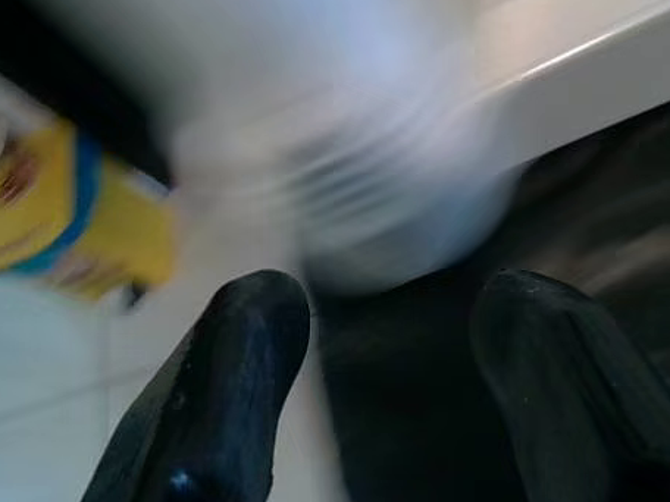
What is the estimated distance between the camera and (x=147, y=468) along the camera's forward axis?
0.204 feet

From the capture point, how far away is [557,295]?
0.082 m

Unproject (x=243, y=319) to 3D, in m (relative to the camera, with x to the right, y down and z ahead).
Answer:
(-0.012, 0.009, 0.077)

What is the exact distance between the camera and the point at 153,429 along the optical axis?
0.064 meters

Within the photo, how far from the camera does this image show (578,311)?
0.253 ft

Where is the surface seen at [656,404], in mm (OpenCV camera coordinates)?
(34, 16, 63)

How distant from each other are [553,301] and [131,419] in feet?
0.182

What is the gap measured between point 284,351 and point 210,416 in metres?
0.024

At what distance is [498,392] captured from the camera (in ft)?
0.313

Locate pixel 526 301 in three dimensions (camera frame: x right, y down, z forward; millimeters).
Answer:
(27, 7, 84)

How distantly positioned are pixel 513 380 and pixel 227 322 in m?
0.043

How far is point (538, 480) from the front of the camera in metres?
0.079

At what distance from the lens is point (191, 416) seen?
65 mm

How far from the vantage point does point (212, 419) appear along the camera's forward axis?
0.065 metres

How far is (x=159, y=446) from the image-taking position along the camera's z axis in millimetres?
63
